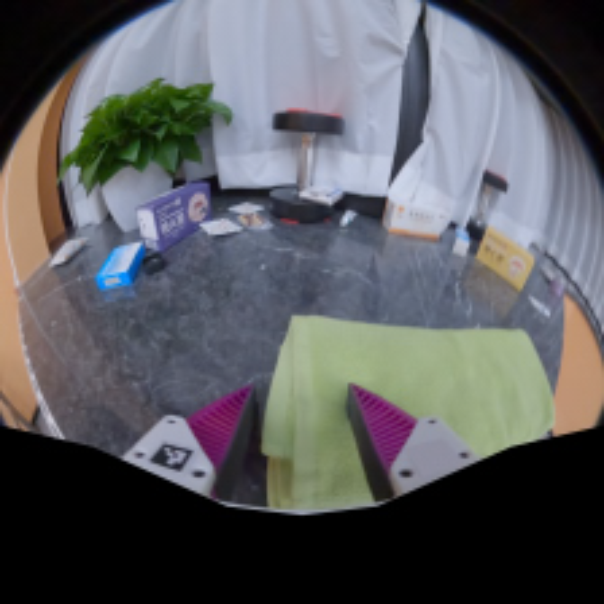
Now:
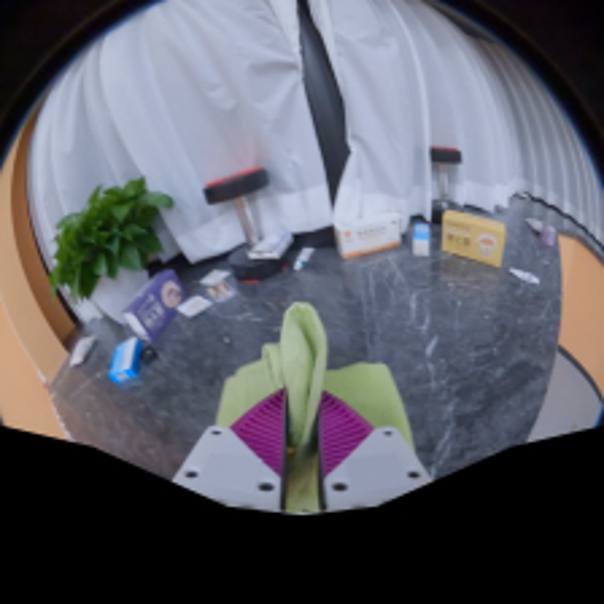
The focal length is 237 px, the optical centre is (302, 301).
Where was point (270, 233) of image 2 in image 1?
[321, 183]
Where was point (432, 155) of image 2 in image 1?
[484, 176]
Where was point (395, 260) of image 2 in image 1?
[436, 249]
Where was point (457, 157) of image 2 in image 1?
[503, 187]
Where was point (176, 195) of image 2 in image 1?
[238, 113]
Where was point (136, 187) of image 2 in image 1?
[201, 89]
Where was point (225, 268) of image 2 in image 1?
[259, 203]
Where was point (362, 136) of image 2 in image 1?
[438, 133]
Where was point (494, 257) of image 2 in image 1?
[519, 280]
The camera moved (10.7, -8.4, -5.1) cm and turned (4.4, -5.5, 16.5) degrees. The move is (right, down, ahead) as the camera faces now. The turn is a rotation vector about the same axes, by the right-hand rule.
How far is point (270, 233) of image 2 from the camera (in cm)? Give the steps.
Match in image 1: (321, 183)
Lens distortion: too large to triangulate
Depth by eye ~ 61.8 cm
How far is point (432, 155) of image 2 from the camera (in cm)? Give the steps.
Match in image 1: (484, 176)
Lens distortion: too large to triangulate
Depth by eye ~ 52.8 cm
